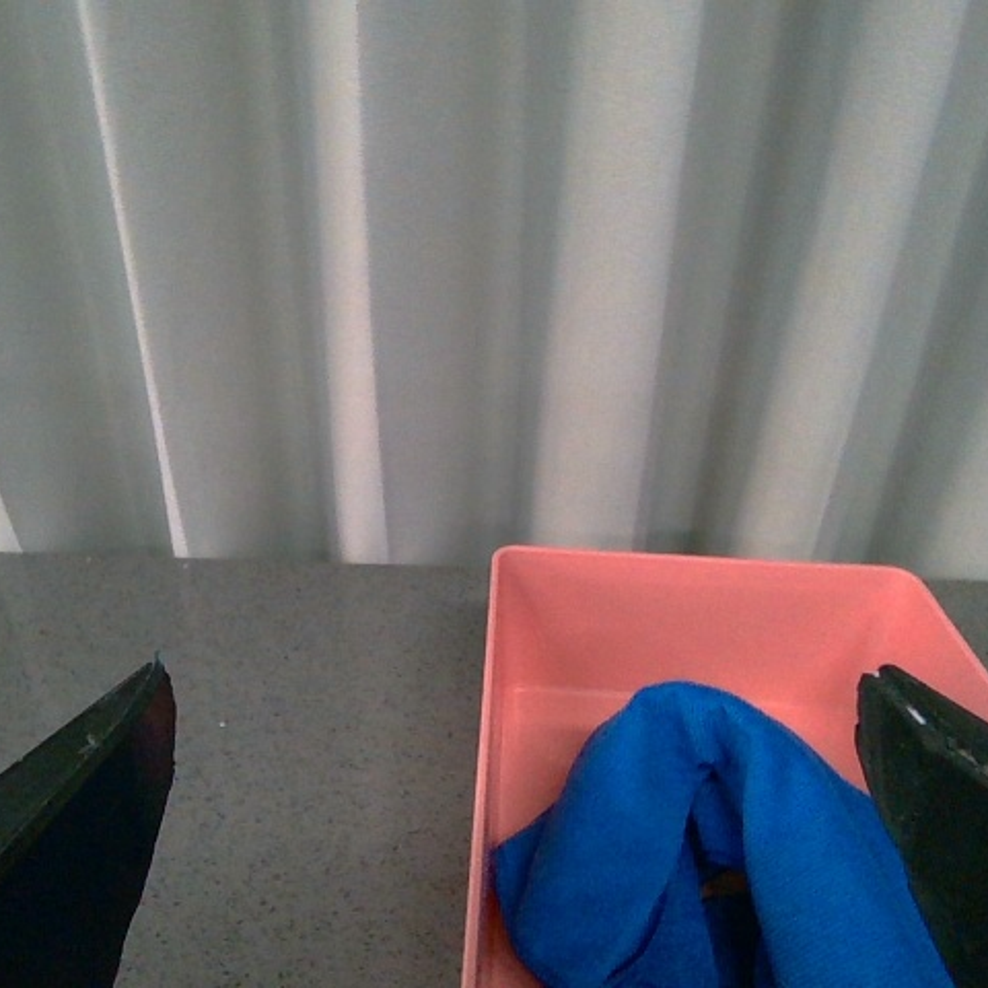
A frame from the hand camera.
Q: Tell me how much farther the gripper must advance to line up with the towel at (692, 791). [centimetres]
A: around 18.6 cm
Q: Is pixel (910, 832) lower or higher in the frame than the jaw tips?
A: lower
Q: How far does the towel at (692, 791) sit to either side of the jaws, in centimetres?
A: 11.1 cm to the right
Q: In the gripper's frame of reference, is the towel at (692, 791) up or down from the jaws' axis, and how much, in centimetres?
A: 23.5 cm down
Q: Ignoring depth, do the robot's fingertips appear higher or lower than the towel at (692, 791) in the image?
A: higher
